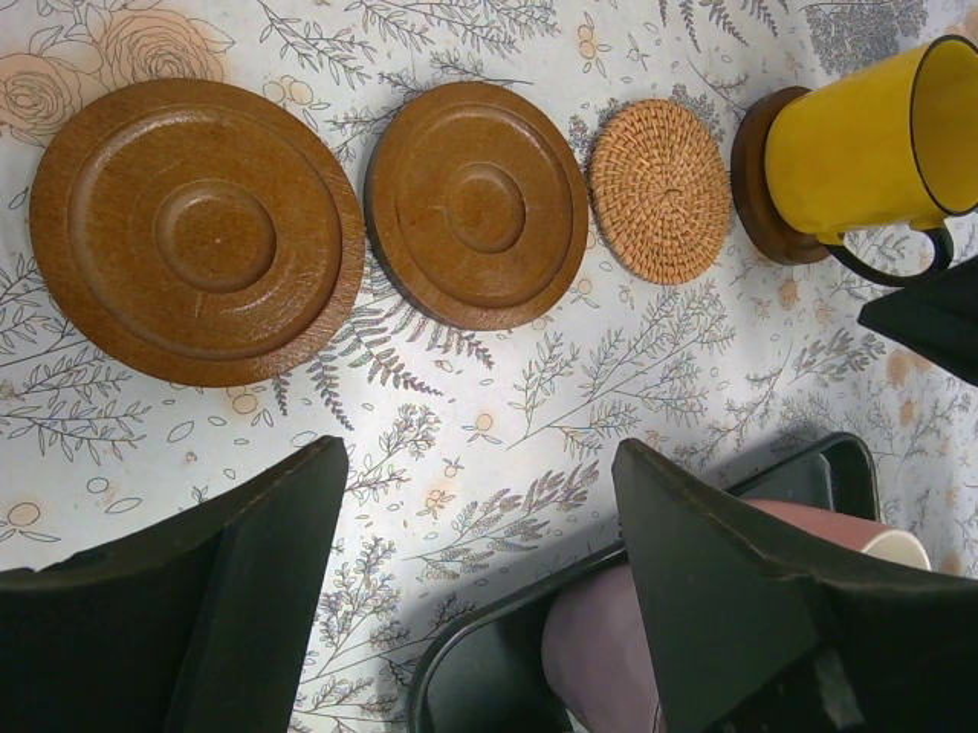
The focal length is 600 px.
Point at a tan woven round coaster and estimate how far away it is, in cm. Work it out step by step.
Location: (660, 184)
Opposite edges: (642, 101), (680, 282)
Span in the image = sqrt((680 - 642)**2 + (282 - 101)**2) = 185 px
True span ~ 9.7 cm
Distance from the camera = focal length * true span / span in the image = 600 * 9.7 / 185 = 31.5 cm
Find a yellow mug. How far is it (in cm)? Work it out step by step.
Location: (874, 148)
Opposite edges: (871, 67), (871, 280)
Span in the image = 280 - 67 = 213 px
True span ~ 11.3 cm
Distance from the camera = focal length * true span / span in the image = 600 * 11.3 / 213 = 31.8 cm
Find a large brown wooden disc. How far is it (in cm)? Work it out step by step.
Location: (199, 225)
Opposite edges: (149, 374), (244, 90)
Span in the image = sqrt((244 - 149)**2 + (374 - 90)**2) = 299 px
True span ~ 10.7 cm
Distance from the camera = focal length * true span / span in the image = 600 * 10.7 / 299 = 21.5 cm
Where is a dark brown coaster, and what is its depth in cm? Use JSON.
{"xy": [780, 243], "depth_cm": 36.0}
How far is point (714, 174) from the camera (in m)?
0.34
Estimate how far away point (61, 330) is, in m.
0.20
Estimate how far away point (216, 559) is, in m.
0.08
